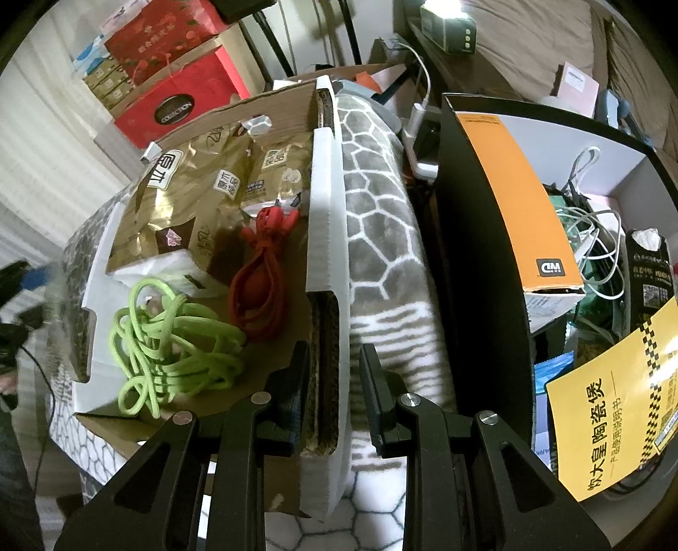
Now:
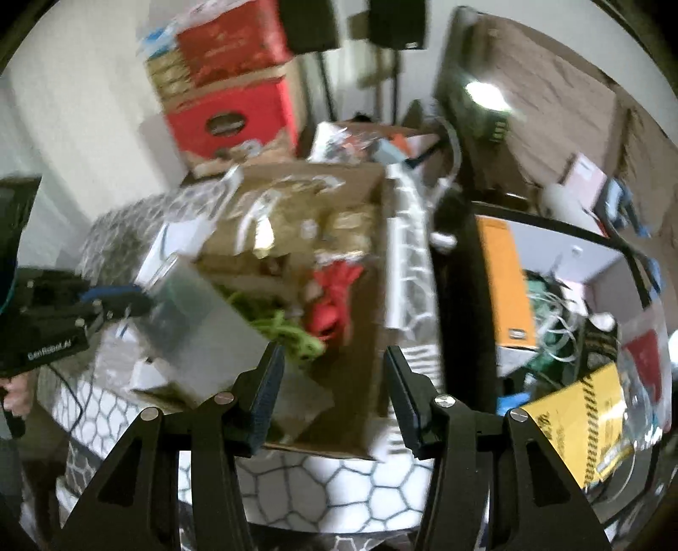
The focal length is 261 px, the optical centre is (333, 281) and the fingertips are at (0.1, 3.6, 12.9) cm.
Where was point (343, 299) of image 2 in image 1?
[274, 257]
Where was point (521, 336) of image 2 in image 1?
[557, 271]
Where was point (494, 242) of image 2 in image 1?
[482, 141]
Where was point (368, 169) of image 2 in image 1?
[297, 92]
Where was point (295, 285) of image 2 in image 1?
[209, 255]
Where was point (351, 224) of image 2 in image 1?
[277, 159]
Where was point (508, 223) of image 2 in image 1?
[499, 117]
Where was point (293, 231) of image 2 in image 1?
[199, 189]
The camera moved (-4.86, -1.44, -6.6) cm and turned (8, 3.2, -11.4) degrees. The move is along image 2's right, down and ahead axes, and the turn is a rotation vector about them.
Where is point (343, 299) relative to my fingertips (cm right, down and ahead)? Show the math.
Match in image 1: (274, 257)
Lens distortion: small
With the camera's turn undone = (274, 257) rotated by (-8, -3.2, 11.4) degrees = (261, 280)
Shift in x = 261 - 343 = -82 px
Pixels from centre = 261 - 333 = -72 px
Depth = (focal length * move right - pixels from centre * move ahead) / shift = (261 * (-4.86) - (-72) * (-6.6)) / (-82) = (-1268.46 - 475.2) / (-82) = -1743.66 / (-82) = 21.3 cm
Right of the camera = (x - centre x) * depth / focal length = (343 - 333) * 21.3 / 261 = 0.8 cm
Down from the camera = (y - centre y) * depth / focal length = (299 - 281) * 21.3 / 261 = 1.5 cm
Offset = (right, down, depth) - fingertips = (0.8, 1.5, 21.3) - (0.1, 3.6, 12.9) = (0.7, -2.1, 8.4) cm
Between the fingers? no
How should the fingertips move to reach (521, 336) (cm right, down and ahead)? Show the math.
Match in image 1: (557, 271)
Lens distortion: too large to triangulate
Depth: about 15.0 cm
Right of the camera: about 13.7 cm
Down from the camera: about 4.0 cm
Offset = (right, down, depth) - fingertips = (13.7, 4.0, 15.0) - (0.1, 3.6, 12.9) = (13.6, 0.4, 2.1) cm
Between the fingers? no
